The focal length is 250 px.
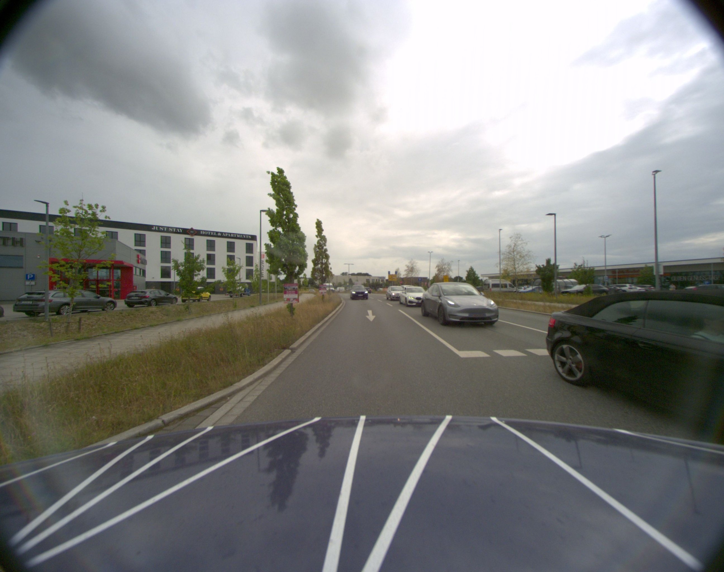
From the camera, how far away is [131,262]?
3326 centimetres

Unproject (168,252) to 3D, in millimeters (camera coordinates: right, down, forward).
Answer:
(-41376, -7648, 54077)

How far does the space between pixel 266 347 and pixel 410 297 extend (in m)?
12.7

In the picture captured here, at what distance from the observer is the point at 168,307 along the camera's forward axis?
2182 centimetres

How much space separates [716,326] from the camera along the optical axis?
7.65ft

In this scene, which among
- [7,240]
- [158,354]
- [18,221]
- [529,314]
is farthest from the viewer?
[18,221]

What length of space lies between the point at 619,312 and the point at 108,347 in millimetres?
10433

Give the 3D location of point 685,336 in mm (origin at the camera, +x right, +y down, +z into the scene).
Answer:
(3456, 505, 2726)

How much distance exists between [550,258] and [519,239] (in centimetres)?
637

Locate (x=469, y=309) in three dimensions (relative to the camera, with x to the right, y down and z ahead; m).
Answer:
(3.58, 0.69, 8.61)

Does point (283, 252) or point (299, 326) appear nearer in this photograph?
point (299, 326)

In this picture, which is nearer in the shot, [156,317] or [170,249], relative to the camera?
[156,317]

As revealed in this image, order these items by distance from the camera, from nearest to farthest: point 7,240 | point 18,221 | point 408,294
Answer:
point 408,294, point 7,240, point 18,221

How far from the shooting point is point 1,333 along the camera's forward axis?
10.7 m

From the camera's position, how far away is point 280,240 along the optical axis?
10.4 metres

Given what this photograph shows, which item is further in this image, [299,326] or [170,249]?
[170,249]

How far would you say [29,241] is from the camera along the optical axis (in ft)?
80.2

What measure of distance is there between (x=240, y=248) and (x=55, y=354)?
199ft

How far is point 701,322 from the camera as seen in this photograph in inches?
96.1

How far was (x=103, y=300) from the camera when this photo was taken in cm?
1646

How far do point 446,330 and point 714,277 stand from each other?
73.5m

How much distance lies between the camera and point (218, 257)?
2309 inches

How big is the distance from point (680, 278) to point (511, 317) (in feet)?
225
